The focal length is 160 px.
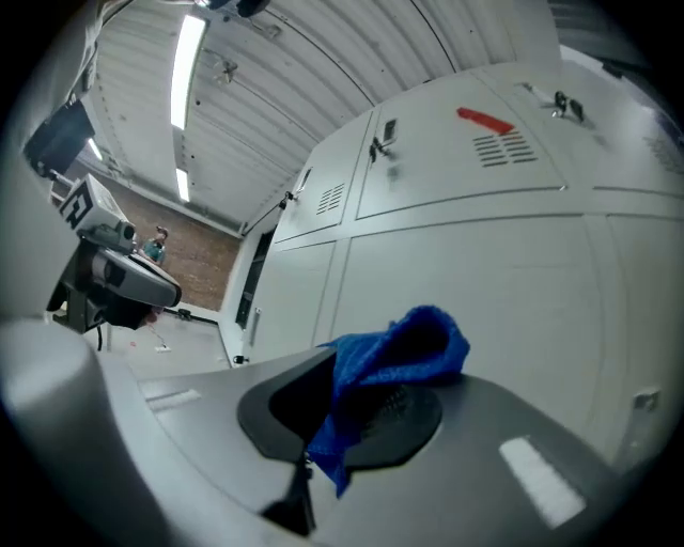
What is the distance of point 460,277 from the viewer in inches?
4.81

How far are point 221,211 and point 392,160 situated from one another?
4712mm

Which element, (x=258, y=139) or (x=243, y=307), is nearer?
(x=258, y=139)

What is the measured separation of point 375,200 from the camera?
0.731 feet

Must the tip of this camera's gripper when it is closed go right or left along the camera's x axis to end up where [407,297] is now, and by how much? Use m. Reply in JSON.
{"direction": "right", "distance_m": 0.067}

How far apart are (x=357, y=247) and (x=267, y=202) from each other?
3313 millimetres

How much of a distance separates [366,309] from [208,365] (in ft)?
9.989

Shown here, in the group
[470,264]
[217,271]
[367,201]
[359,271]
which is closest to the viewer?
[470,264]

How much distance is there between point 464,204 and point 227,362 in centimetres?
319.4

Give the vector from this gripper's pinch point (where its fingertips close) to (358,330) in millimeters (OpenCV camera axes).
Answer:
(22, 14, 65)

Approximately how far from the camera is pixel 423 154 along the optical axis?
189 millimetres

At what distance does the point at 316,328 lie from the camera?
8.41 inches

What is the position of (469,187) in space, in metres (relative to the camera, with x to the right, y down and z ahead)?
(0.133, -0.089, 0.136)

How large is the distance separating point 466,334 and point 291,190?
2.505 m

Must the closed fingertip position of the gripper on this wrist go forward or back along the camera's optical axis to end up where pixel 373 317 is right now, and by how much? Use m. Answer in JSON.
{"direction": "forward", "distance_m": 0.059}

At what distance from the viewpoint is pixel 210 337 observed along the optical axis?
270.2 cm

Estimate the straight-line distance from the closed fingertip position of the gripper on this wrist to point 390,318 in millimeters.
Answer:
70

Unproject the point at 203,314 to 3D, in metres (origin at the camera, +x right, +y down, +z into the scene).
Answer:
(-3.627, 1.132, 3.288)

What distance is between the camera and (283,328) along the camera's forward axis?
0.266m

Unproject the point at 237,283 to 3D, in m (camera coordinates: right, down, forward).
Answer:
(-2.419, 0.296, 3.249)

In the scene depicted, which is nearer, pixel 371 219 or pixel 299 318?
pixel 371 219

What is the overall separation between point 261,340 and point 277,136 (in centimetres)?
210.3

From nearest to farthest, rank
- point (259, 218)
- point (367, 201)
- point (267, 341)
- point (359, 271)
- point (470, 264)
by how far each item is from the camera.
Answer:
1. point (470, 264)
2. point (359, 271)
3. point (367, 201)
4. point (267, 341)
5. point (259, 218)

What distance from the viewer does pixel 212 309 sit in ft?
11.523

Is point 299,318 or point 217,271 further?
point 217,271

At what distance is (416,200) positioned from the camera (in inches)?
6.96

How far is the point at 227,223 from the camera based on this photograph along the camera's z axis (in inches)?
145.49
